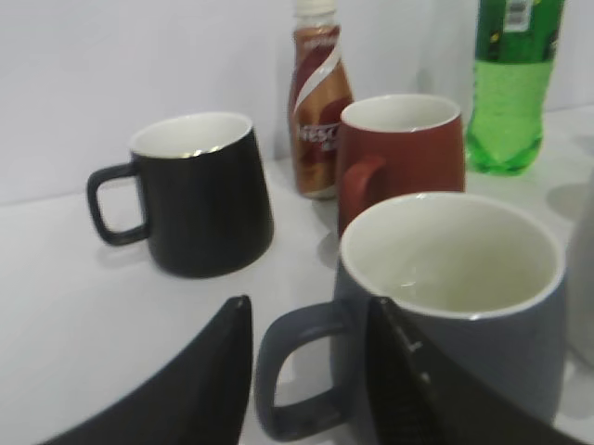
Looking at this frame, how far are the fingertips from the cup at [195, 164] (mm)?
170 mm
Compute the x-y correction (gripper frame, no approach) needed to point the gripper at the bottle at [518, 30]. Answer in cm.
right: 15.6 cm / up: 7.3 cm
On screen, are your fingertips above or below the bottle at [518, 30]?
below
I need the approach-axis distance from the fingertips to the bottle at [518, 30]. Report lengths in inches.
10.1 in
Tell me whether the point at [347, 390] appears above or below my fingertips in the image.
below
